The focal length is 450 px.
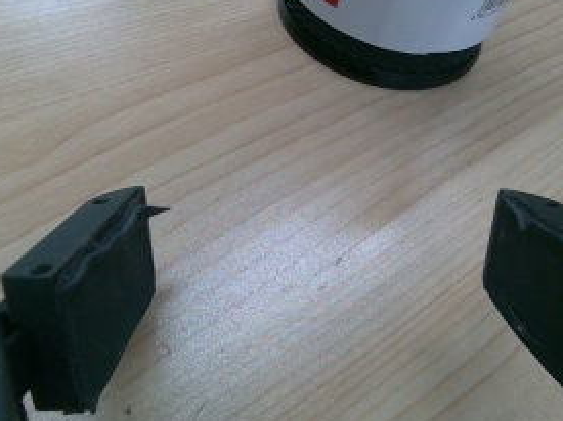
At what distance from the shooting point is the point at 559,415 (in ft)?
0.346

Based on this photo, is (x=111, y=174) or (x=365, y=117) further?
(x=365, y=117)

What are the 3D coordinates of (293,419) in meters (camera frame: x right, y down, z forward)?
(0.003, 0.047, 0.098)

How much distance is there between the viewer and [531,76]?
0.175 metres

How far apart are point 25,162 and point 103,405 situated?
0.071 metres

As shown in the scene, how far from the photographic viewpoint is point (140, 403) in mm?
96

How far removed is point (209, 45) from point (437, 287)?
0.367 feet

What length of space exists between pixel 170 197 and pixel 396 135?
0.249ft

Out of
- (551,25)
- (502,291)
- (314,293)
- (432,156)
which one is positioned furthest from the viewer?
(551,25)

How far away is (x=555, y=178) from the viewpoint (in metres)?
0.148

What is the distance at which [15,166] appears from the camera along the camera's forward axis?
12.3 cm

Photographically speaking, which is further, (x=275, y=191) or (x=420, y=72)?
(x=420, y=72)

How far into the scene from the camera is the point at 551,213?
0.272ft

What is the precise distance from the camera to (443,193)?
0.138 metres

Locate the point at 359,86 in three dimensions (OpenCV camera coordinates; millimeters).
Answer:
(28, -44, 158)

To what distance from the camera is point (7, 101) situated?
135 millimetres

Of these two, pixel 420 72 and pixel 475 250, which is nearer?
pixel 475 250

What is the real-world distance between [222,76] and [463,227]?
0.093 meters

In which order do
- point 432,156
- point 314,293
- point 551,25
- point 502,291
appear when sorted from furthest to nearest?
1. point 551,25
2. point 432,156
3. point 314,293
4. point 502,291

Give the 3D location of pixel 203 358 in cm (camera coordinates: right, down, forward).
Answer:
(-1.8, 3.5, 10.3)

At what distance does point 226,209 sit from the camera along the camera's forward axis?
0.125 m

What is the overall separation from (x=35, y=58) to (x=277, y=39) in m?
0.081

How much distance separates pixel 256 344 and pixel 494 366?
0.061 metres
